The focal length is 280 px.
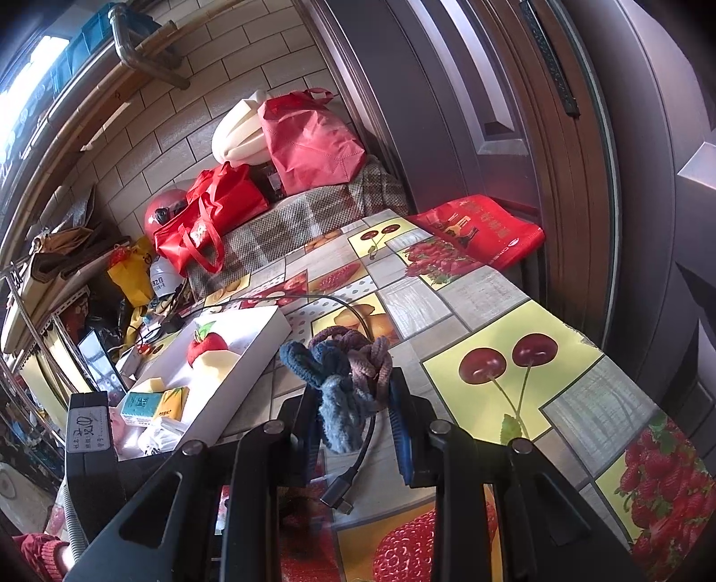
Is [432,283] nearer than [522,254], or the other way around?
[432,283]

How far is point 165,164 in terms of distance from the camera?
2.861 feet

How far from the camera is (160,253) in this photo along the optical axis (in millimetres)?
754

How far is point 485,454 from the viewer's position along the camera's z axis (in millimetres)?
65

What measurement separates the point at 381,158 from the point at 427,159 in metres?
0.166

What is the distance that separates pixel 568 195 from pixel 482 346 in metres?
0.221

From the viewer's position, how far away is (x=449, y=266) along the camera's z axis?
0.335 metres

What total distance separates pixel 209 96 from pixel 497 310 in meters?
1.248

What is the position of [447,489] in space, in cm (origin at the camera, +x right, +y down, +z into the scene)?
(2.1, 4.2, 5.0)

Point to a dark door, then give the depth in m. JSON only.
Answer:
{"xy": [492, 112], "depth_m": 0.434}

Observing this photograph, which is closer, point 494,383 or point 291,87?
point 494,383

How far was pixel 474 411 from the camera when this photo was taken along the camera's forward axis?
0.173m

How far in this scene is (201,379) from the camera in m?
0.284

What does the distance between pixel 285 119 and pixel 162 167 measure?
0.694 metres

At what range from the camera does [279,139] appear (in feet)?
2.125

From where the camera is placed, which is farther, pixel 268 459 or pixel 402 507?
pixel 402 507

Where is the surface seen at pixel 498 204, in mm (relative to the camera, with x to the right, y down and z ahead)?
(364, -250, 601)

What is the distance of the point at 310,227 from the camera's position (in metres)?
0.761
